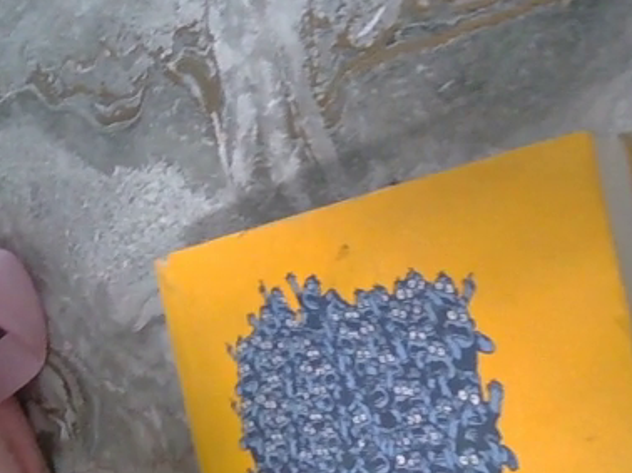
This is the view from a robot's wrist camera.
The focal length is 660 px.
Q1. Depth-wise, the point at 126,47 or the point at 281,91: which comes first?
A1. The point at 281,91

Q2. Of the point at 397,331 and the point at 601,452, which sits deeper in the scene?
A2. The point at 397,331

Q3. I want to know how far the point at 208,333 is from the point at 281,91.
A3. 7.0 centimetres

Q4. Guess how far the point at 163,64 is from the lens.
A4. 21.6 centimetres

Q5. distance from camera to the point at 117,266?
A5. 24.9 centimetres

